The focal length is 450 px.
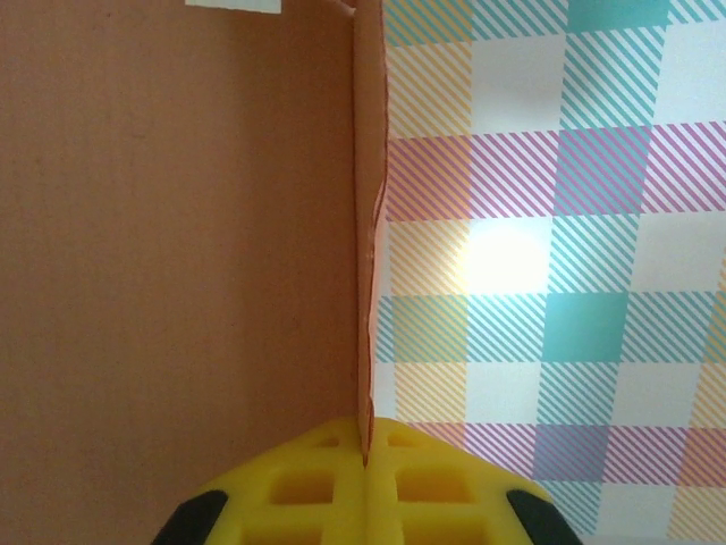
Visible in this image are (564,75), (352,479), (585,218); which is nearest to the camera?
(352,479)

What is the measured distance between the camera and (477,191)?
47.2 centimetres

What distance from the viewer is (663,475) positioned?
555 millimetres

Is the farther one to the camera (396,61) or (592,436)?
(592,436)

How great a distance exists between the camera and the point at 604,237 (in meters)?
0.47

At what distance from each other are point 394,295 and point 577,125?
0.26 m

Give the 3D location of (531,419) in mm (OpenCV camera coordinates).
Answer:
(217, 181, 553)

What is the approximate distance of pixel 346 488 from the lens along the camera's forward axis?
0.07 m

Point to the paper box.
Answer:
(171, 250)

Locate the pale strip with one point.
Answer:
(233, 5)

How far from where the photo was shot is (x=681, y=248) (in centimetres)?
46.6

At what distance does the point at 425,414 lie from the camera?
56.8 centimetres

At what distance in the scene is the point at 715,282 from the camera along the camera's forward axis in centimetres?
47.3

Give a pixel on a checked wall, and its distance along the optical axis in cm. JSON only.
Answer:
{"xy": [546, 227], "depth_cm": 47.6}

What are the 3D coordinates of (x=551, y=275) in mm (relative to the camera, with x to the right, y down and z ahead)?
(215, 1, 492)

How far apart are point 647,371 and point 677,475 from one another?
156 mm

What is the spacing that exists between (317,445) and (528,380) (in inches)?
20.27

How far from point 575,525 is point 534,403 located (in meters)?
0.20

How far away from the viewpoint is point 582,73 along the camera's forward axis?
1.394 feet
